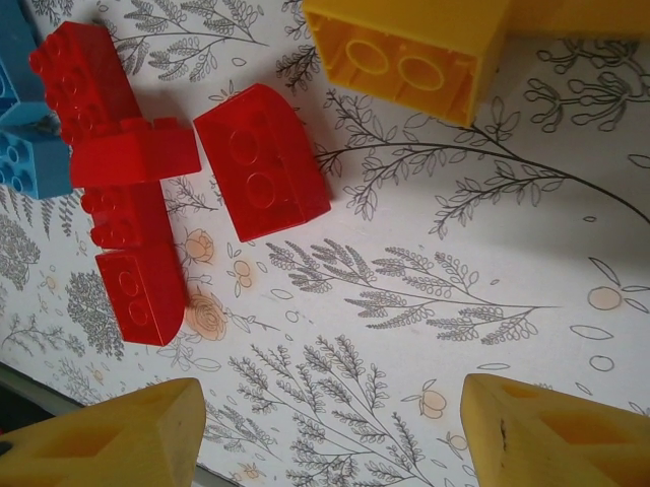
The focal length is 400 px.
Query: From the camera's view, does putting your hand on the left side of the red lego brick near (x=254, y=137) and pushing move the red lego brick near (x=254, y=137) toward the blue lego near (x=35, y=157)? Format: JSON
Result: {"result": "no"}
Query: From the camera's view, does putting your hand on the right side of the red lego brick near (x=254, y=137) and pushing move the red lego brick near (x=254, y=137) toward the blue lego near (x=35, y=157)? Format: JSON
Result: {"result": "yes"}
